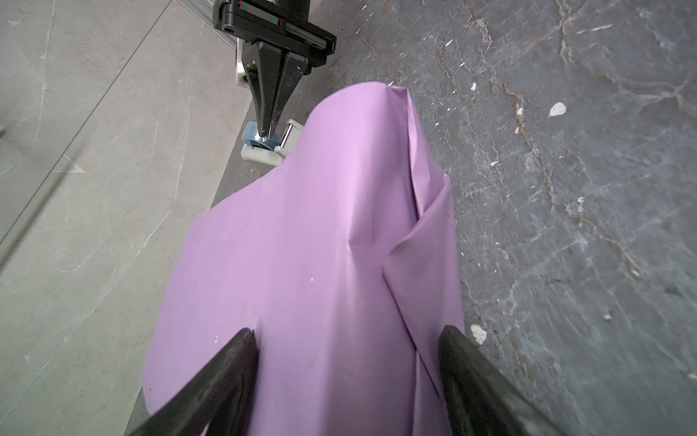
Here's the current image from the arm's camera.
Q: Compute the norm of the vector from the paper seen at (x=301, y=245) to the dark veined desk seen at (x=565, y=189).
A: 0.120 metres
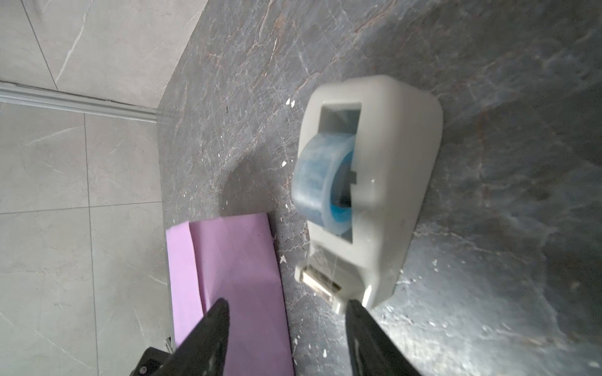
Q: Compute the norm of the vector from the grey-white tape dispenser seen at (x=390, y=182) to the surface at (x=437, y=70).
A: 0.067 metres
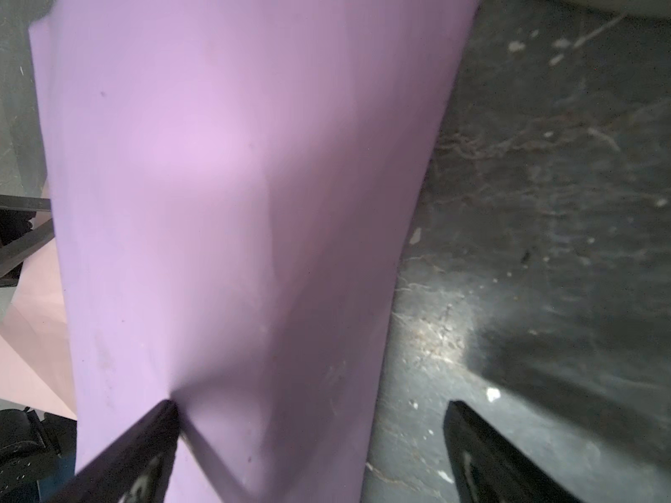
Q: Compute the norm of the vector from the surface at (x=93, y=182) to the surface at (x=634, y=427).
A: 0.175 metres
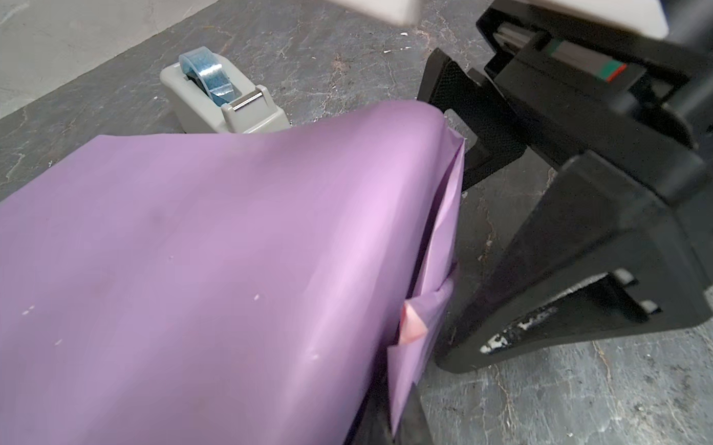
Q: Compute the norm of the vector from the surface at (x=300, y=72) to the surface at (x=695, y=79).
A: 0.372 metres
